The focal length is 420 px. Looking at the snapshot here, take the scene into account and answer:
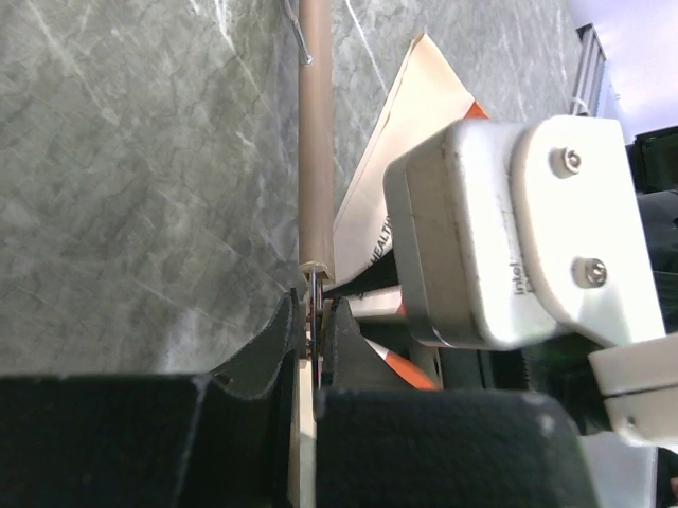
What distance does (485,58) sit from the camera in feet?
1.319

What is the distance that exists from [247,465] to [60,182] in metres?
0.153

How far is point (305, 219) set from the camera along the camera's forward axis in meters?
0.157

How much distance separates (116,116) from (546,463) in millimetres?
195

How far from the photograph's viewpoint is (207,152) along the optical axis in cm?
20.0

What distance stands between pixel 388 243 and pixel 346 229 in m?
0.038

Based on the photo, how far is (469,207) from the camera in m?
0.106

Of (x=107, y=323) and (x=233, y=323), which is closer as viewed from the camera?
(x=107, y=323)

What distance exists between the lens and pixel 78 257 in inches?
6.32

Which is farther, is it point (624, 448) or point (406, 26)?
point (624, 448)

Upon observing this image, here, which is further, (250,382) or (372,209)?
(372,209)

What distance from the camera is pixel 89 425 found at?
0.031m

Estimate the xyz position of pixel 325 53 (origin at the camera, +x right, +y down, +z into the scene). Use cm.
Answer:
(-0.5, -9.4, 19.0)

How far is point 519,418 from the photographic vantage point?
31 millimetres

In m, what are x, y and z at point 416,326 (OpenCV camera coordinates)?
(0.023, 0.020, 0.121)

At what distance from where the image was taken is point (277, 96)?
0.755 feet

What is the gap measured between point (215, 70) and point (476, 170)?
0.156m

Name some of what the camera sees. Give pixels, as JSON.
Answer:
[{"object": "light wooden straight-bar hanger", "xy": [315, 139]}]
